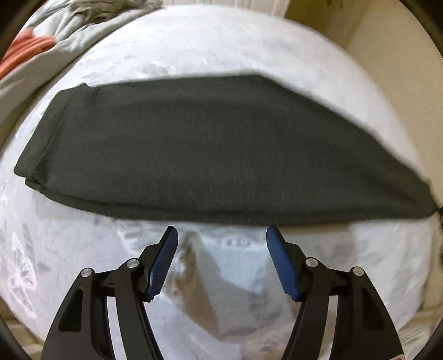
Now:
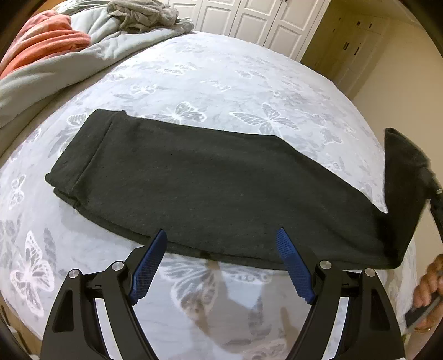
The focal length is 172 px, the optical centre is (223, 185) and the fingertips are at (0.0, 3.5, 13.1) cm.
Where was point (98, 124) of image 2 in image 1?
[59, 103]
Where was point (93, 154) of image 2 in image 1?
[53, 131]
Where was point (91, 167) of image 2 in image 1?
[51, 145]
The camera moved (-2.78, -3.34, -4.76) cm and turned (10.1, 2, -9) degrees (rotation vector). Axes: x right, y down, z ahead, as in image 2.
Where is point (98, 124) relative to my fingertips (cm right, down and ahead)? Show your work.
Match in image 1: (59, 103)
Lens distortion: too large to triangulate
Depth ≈ 19.1 cm
Right of the camera ≈ -18.4 cm
Down from the camera ≈ -9.1 cm
From the fingertips = (right, down, depth) − fingertips = (-18.4, -9.1, 19.1) − (0.0, 3.5, 13.1) = (-18.4, -12.6, 6.0) cm
Is that point where the fingertips would close? no
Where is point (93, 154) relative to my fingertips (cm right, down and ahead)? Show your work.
Match in image 1: (53, 131)
Lens distortion: too large to triangulate
Depth ≈ 17.3 cm
Right of the camera ≈ -16.9 cm
Down from the camera ≈ -4.1 cm
From the fingertips = (right, down, depth) − fingertips = (-16.9, -4.1, 17.3) − (0.0, 3.5, 13.1) = (-16.9, -7.6, 4.2) cm
Is that point where the fingertips would close? no
